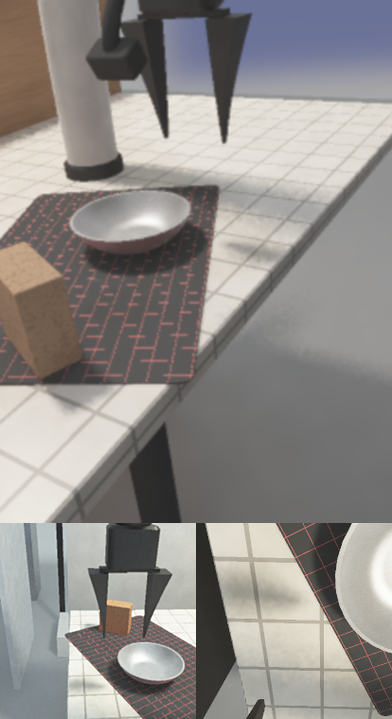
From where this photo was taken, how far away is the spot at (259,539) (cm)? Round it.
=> From the viewpoint of this photo, the spot at (259,539) is 20 centimeters away.
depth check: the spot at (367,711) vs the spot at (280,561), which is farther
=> Between the spot at (367,711) and the spot at (280,561), the more distant from the lens is the spot at (367,711).
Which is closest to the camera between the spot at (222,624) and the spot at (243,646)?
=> Checking the spot at (222,624) against the spot at (243,646), the one with less depth is the spot at (243,646).
